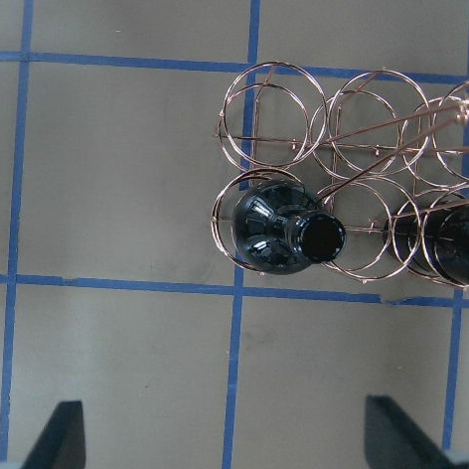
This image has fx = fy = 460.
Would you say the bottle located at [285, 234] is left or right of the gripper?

Right.

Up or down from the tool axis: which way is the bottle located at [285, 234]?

Up.

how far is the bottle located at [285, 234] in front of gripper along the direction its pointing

About 11.1 cm.

